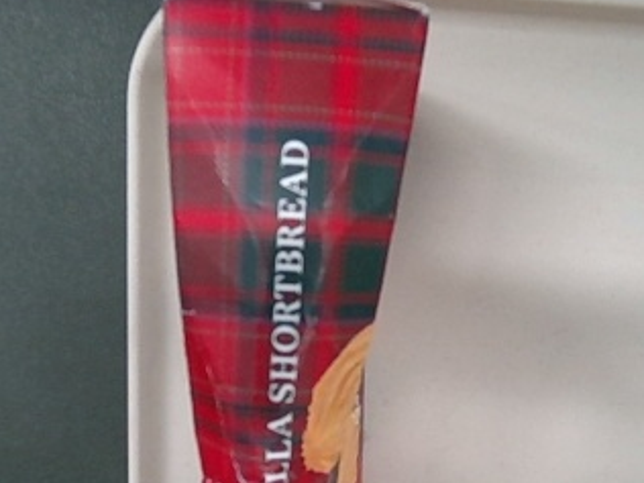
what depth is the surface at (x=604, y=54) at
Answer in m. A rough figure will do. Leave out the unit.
0.23
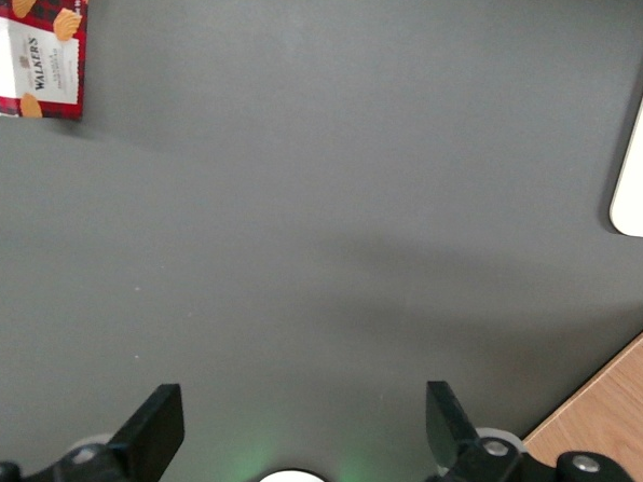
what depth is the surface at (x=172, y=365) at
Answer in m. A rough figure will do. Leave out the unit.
0.63
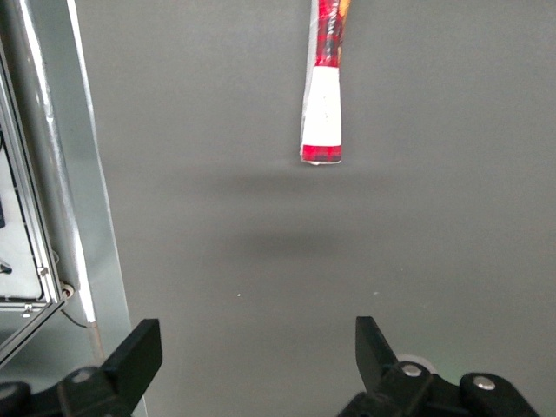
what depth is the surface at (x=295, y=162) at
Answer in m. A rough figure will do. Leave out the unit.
0.45
